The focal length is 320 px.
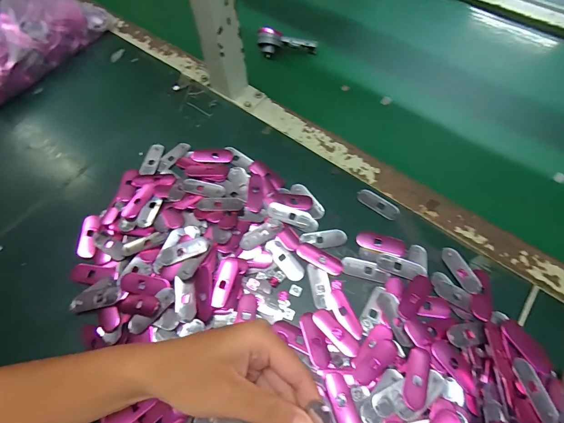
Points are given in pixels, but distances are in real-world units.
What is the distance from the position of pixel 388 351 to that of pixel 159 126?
38.5cm

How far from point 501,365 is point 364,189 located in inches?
8.25

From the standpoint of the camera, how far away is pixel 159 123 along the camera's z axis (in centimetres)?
43.6

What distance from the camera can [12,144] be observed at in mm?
429

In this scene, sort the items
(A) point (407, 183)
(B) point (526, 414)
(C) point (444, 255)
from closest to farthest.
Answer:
(B) point (526, 414) < (C) point (444, 255) < (A) point (407, 183)

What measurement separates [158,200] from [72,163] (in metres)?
0.147

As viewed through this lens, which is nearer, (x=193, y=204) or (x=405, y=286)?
(x=405, y=286)

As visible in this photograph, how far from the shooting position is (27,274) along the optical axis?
0.339 m

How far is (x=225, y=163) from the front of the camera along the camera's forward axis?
396mm

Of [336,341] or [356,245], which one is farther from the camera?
[356,245]

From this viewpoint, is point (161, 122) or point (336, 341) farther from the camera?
point (161, 122)

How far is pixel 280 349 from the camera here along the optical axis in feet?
0.695

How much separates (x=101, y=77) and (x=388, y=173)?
0.442 m

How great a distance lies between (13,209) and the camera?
1.220ft

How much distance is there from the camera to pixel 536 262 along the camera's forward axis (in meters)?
0.332

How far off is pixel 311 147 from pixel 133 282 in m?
0.258

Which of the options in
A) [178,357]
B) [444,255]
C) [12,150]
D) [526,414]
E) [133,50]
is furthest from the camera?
[133,50]

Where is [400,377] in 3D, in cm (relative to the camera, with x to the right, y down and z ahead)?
(10.2, 14.4, 27.7)

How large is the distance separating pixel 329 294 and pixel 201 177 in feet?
0.658

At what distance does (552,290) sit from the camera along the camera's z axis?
31.8cm

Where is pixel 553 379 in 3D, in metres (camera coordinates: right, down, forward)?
(0.238, 0.147, 0.280)

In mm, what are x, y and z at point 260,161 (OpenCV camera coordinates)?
(-26, -62, 398)

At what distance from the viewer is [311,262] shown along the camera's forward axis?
335 mm
